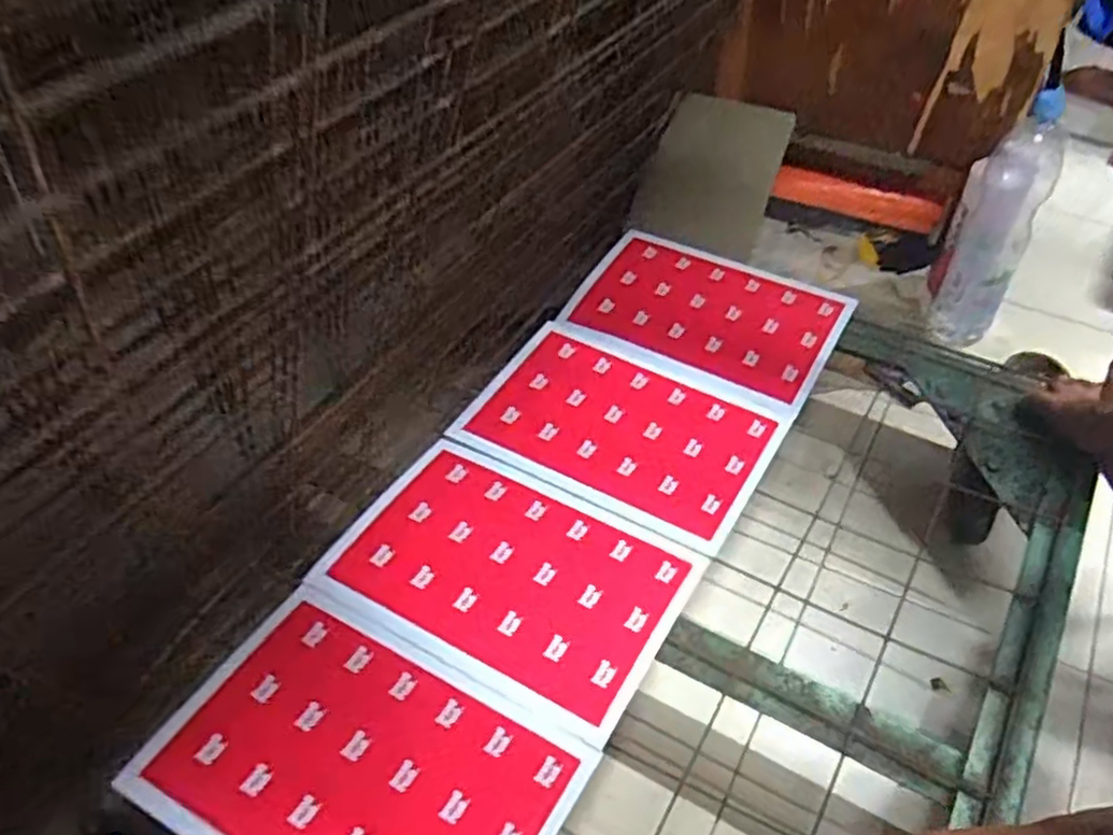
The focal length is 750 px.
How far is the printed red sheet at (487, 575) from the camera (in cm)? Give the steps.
Edge pixels: (377, 499), (657, 656)
True size ~ 30.6 cm
Apparent size = sqrt((657 - 377)**2 + (656 - 499)**2) = 321 px
Depth = focal length * true size / apparent size = 750 * 30.6 / 321 = 71.5 cm
